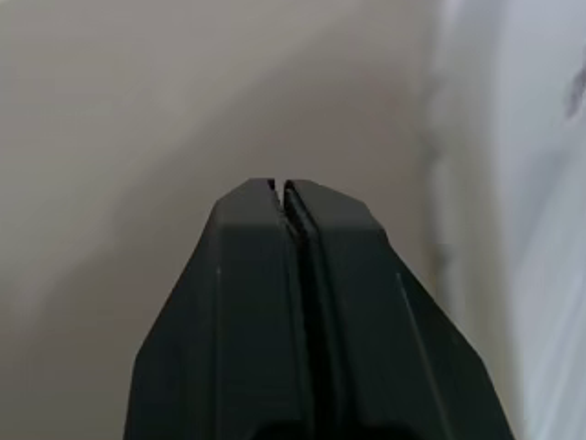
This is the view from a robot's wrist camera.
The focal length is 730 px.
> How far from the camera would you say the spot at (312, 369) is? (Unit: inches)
Roughly 2.6 in.
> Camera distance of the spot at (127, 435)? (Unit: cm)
Roughly 6.0 cm.
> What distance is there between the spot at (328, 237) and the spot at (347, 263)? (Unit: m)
Roughly 0.004 m.
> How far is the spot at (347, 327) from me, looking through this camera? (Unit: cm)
Roughly 6.6 cm.
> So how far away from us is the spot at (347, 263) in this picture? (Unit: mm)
Roughly 72 mm.
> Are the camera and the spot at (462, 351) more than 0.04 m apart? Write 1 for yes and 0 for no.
1
